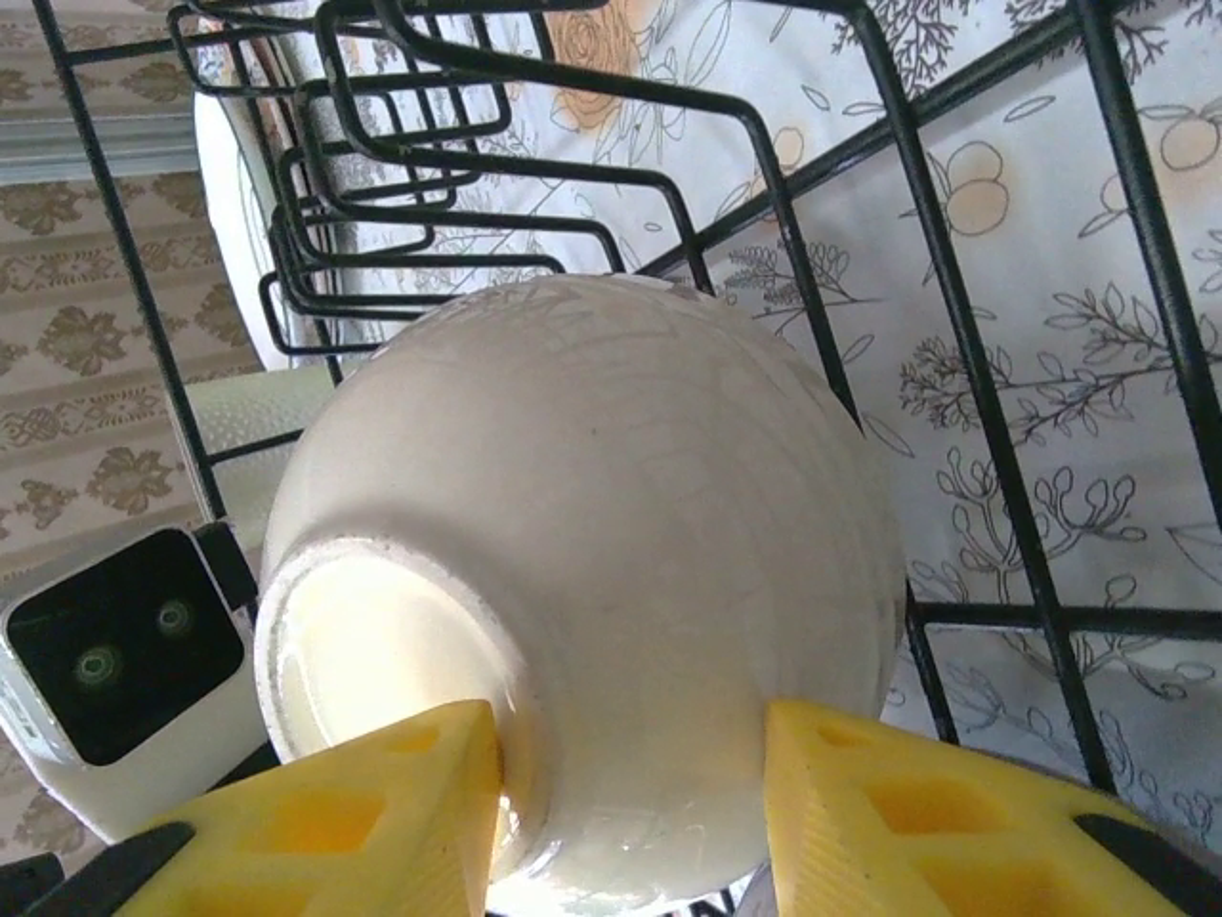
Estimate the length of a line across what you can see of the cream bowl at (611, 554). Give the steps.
Real size ≈ 7.7 cm
Edge pixels: (323, 409), (764, 704)
Size in the image = √((764 - 323)² + (704 - 409)²) = 531 px
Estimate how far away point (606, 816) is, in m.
0.09
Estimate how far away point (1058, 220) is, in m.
0.12
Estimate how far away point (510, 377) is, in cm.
9.8
